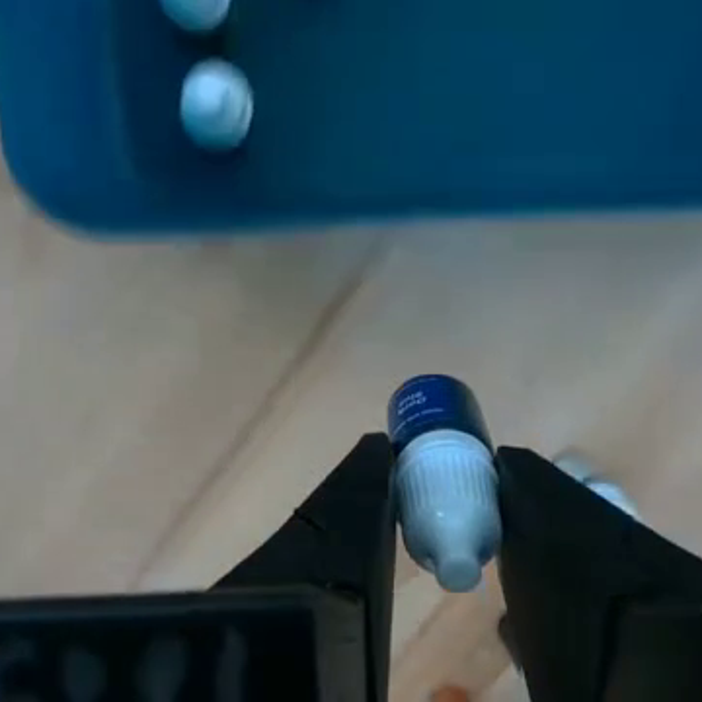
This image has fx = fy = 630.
1. Compared to 3 centimeters, is the white cap near 217,96 wider?
A. No B. Yes
A. No
2. When you look at this picture and think about how far things are from the camera, which would you say is nearer, the white cap near 217,96 or the blue tray?
A. the blue tray B. the white cap
B. the white cap
